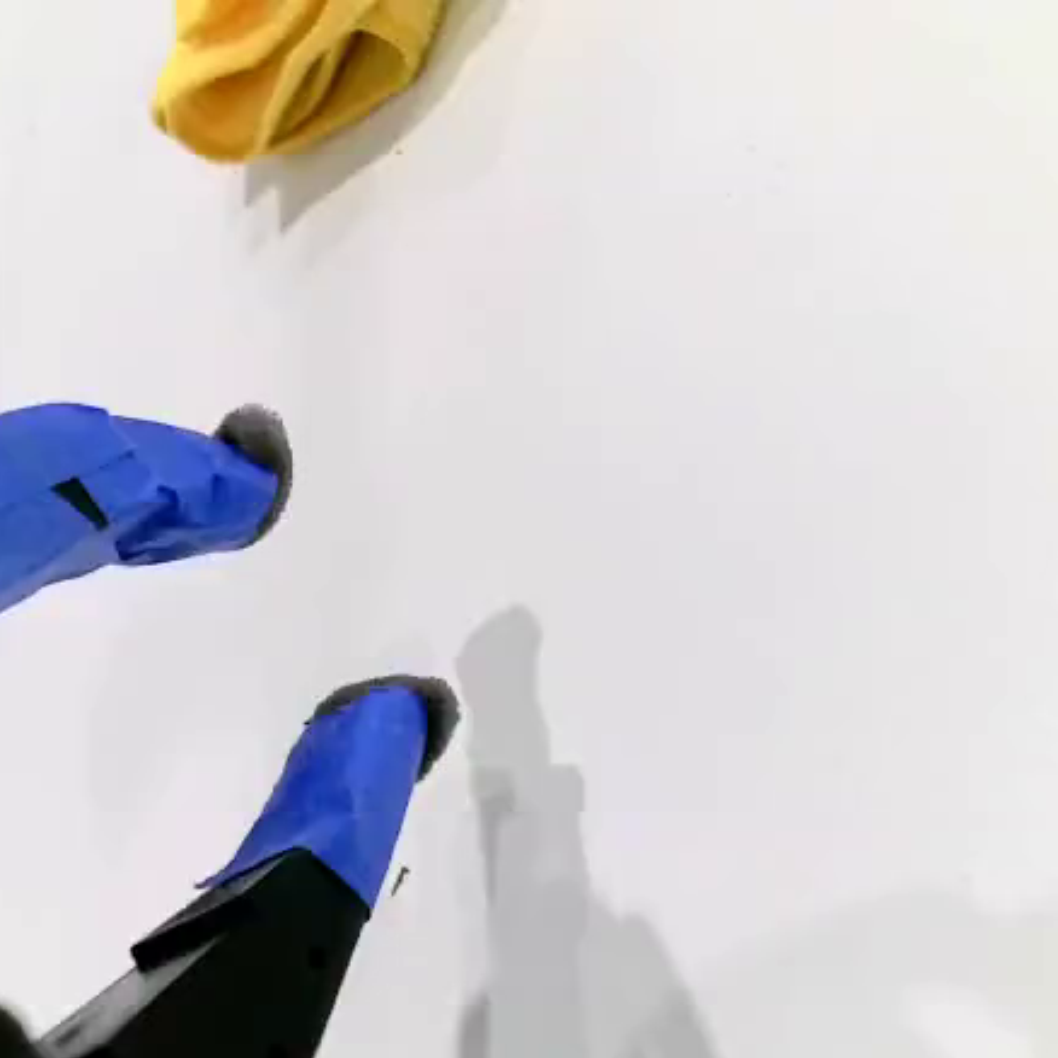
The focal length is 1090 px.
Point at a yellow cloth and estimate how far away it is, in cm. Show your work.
Pixel: (262, 78)
Edges: (160, 80), (411, 80)
Apparent size = 411 - 160 = 251 px
True size ≈ 5.8 cm
Depth = focal length × true size / apparent size = 1090 × 5.8 / 251 = 25.2 cm
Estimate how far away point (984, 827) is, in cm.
13.0
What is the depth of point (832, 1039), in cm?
13.9
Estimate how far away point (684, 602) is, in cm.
16.6
